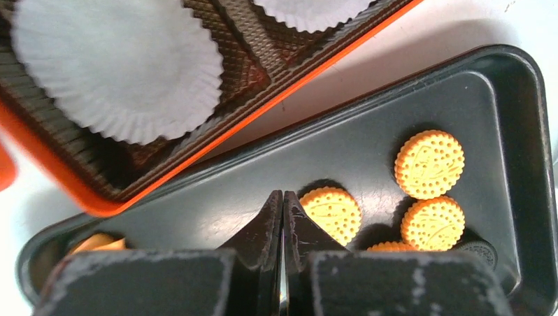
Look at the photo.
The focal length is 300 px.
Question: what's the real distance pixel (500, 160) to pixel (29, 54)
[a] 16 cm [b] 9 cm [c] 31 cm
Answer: c

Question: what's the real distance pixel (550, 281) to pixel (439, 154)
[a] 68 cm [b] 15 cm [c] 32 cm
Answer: b

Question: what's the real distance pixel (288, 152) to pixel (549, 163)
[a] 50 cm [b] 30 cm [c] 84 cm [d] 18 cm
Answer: d

